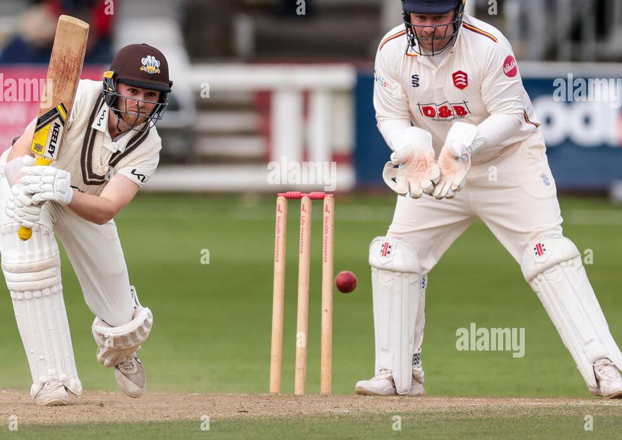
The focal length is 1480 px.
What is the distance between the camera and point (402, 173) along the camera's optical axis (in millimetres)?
6020

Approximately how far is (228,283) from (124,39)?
618 centimetres

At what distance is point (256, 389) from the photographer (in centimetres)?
686

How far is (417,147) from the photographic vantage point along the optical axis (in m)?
6.00

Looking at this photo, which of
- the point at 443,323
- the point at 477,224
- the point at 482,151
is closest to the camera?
the point at 482,151

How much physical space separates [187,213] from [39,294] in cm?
817

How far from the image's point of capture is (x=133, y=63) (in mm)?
5685

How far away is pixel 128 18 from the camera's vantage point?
16.1m

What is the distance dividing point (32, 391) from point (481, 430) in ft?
5.81

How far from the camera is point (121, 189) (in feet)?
18.9

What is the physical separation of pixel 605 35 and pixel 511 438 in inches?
563

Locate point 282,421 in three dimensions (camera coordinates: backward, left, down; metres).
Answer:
(-5.37, 0.10, 0.73)

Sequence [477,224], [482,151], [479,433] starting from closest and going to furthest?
[479,433], [482,151], [477,224]

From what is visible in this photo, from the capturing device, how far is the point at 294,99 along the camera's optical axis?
14347mm

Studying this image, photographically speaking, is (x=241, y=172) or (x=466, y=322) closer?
(x=466, y=322)

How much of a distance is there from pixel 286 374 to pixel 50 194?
2.37 metres

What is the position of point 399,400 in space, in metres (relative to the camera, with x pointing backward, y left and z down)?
(-5.96, -0.36, 0.73)

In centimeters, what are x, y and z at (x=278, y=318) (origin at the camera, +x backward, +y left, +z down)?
(-618, 14, 41)

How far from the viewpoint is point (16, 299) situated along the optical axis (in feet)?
18.7

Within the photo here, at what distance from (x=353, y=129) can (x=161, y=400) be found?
27.7ft

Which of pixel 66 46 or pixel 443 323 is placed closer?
pixel 66 46

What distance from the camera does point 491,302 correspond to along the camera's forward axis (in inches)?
366

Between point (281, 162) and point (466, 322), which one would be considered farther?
point (281, 162)
